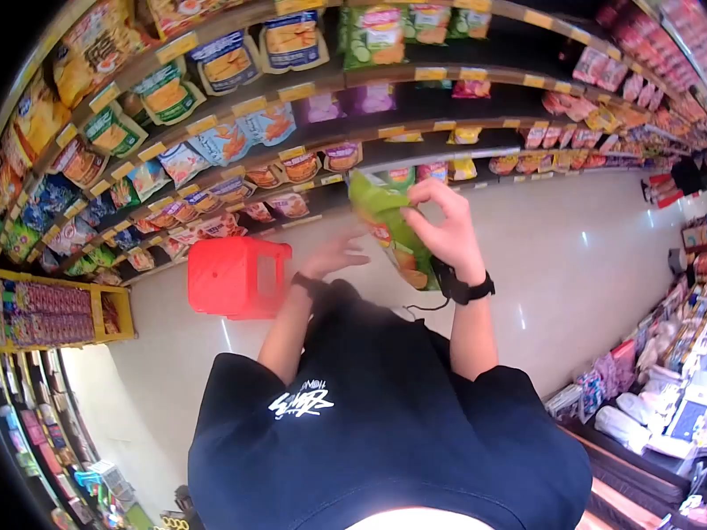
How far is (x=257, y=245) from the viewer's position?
3.411ft

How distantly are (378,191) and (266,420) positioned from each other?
310 mm

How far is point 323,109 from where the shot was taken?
720 mm

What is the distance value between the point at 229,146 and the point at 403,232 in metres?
0.653

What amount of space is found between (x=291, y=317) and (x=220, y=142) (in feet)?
1.903

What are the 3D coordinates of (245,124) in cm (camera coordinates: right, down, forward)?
(-32.0, -39.8, 66.2)

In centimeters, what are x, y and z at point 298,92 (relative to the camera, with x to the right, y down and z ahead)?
(-14.0, -40.1, 53.6)

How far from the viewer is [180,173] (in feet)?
2.312

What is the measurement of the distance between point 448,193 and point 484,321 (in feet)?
0.597

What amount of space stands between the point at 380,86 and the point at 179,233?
3.390 ft

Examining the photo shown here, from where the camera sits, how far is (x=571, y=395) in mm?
1056

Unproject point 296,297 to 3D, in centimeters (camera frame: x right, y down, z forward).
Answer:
(-9.9, 5.5, 46.1)

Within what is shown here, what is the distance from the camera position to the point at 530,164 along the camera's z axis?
1269 millimetres

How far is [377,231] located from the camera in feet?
1.310

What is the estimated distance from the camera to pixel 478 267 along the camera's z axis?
1.054ft

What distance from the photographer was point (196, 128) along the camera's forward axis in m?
0.524

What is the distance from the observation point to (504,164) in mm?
1249
